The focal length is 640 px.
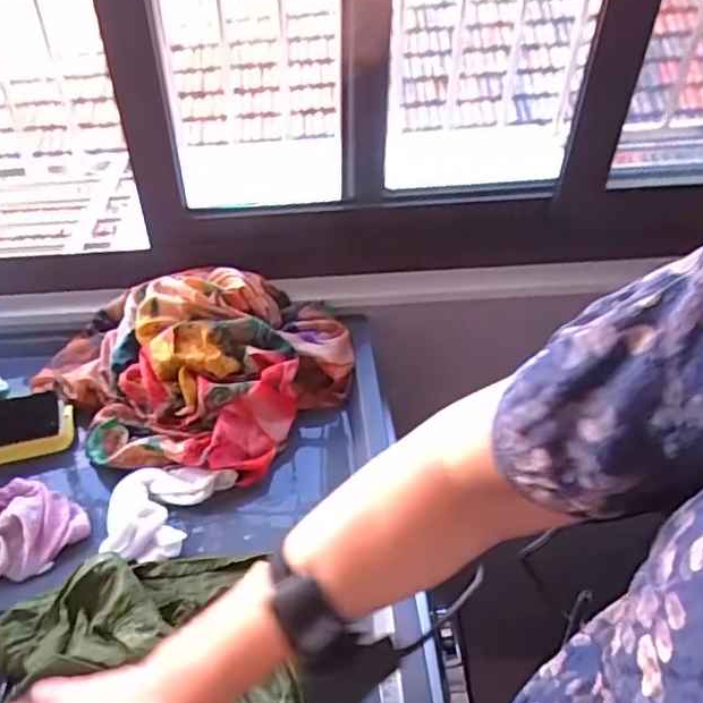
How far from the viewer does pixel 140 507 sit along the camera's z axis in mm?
531

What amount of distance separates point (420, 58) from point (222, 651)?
0.647 metres

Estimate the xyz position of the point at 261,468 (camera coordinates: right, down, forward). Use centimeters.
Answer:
(-8.6, 11.2, 57.7)

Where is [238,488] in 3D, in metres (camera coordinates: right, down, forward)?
(-0.106, 0.129, 0.571)

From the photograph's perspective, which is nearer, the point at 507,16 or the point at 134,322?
the point at 134,322

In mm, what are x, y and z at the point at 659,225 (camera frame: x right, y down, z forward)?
(332, -128, 782)

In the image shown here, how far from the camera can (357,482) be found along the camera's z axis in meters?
0.385

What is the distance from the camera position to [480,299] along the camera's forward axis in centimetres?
78.7

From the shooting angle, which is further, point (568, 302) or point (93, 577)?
point (568, 302)

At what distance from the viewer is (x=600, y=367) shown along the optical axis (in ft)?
0.963

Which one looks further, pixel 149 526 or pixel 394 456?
pixel 149 526

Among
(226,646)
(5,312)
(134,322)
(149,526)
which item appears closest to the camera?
(226,646)

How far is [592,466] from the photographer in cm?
29.3

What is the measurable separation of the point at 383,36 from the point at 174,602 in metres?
1.047

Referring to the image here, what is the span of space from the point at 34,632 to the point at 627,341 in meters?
0.439

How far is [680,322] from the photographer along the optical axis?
0.269 meters

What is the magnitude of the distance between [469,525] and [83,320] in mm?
569

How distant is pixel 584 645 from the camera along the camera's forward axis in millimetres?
428

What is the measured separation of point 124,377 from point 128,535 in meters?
0.178

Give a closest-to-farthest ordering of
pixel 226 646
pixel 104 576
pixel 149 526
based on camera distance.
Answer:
pixel 226 646 → pixel 104 576 → pixel 149 526

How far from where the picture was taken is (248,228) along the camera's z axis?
30.35 inches

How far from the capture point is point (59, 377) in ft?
2.196

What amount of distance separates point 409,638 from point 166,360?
13.99 inches
